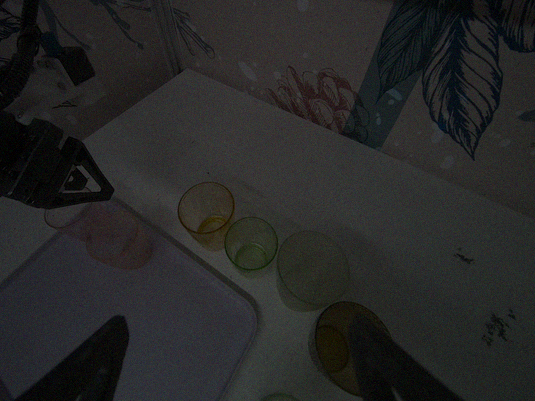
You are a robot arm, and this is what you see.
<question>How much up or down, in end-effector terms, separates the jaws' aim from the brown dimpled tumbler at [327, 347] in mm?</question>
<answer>That's 217 millimetres down, gripper frame.</answer>
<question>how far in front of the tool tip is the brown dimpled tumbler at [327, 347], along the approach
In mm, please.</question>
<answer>Still 122 millimetres.</answer>
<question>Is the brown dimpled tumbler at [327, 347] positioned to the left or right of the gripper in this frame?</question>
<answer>Should be right.</answer>
